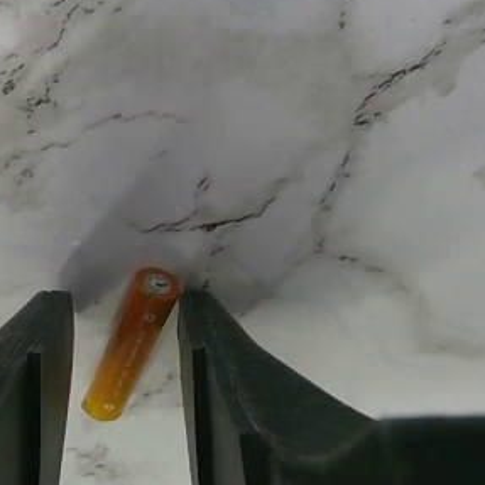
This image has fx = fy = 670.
How far should the jaws open to grab the small orange-copper cylindrical battery? (Unit: cm) Format: JSON
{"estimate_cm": 1.0}
i need the depth for the small orange-copper cylindrical battery
(Unit: cm) Format: JSON
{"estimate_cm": 14.7}
